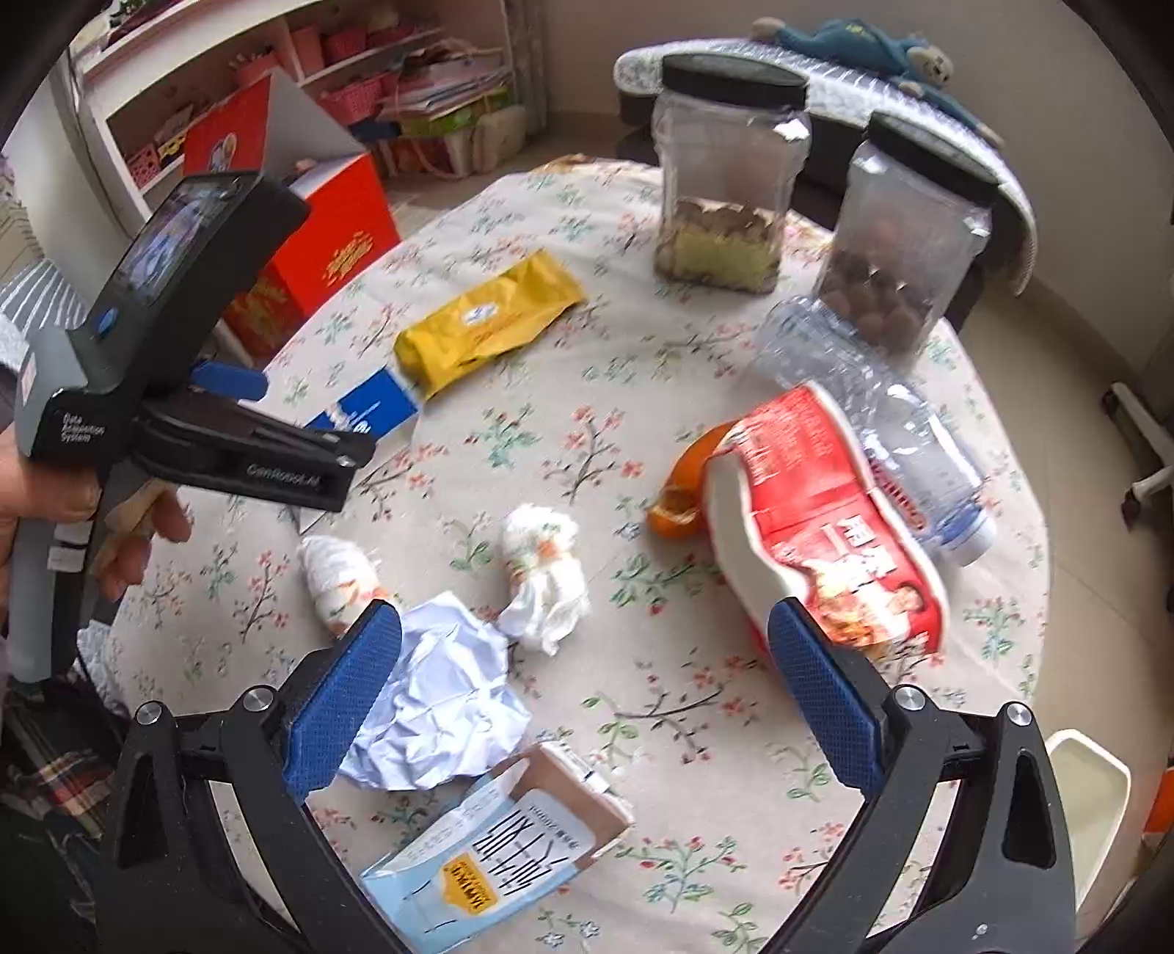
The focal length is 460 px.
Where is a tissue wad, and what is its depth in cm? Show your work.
Position in the image: (543, 573)
Opposite edges: (509, 579), (585, 580)
Apparent size = sqrt((585 - 509)**2 + (580 - 579)**2) = 76 px
Physical size ~ 3.1 cm
Depth = focal length * physical size / apparent size = 460 * 3.1 / 76 = 18.8 cm
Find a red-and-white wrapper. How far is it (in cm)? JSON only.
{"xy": [821, 529], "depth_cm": 17.5}
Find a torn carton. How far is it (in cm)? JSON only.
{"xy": [499, 851], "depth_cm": 13.2}
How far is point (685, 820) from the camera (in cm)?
15.3
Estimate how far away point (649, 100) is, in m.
0.429
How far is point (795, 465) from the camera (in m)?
0.184
